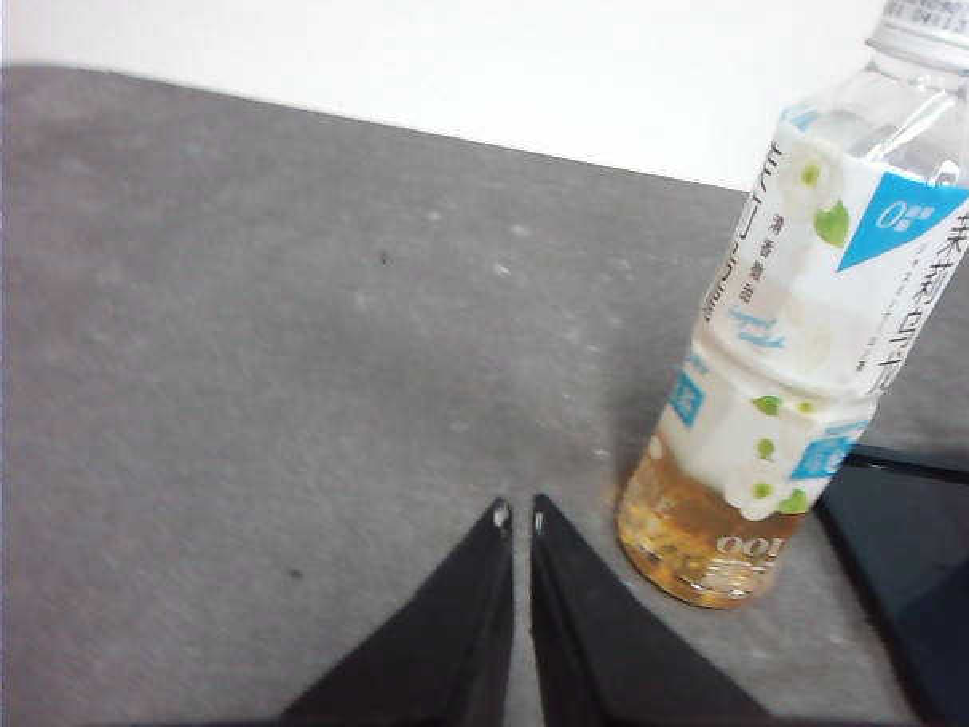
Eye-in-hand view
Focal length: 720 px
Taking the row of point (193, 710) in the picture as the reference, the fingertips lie above it.
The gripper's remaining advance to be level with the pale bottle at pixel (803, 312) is 9 centimeters.
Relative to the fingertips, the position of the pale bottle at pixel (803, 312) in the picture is higher.
